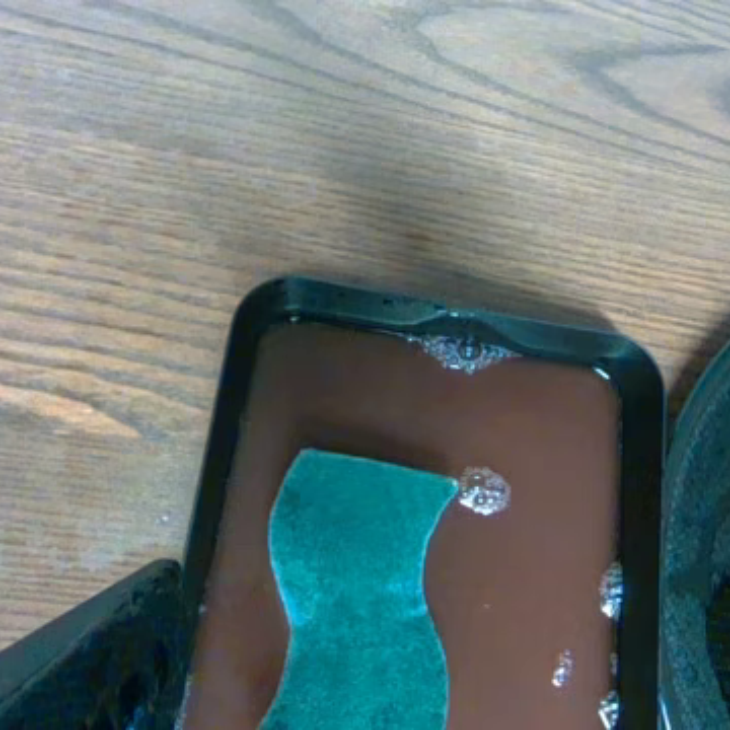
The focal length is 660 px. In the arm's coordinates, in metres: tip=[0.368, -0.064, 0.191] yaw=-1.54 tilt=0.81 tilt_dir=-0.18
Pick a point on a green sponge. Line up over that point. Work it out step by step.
Green sponge: at (357, 505)
Spot straight below the gripper: (349, 591)
Gap right in the image ≈ 0.001 m
Gap up in the image ≈ 0.032 m
Image right, in the arm's axes = (cos(yaw), sin(yaw)) = (cos(-1.54), sin(-1.54)) = (0.031, -1.000)
Image up, in the arm's axes = (-sin(yaw), cos(yaw)) = (1.000, 0.031)
Move = gap right × image right + gap up × image up = 0.001 × (0.031, -1.000) + 0.032 × (1.000, 0.031) = (0.032, 0.000) m
Target = tip + move = (0.368, -0.064) + (0.032, 0.000) = (0.400, -0.064) m
Length of the move = √(0.032² + 0.000²) = 0.032 m
Lined up already (within 0.02 m)? 0.032 ≥ 0.02, so no
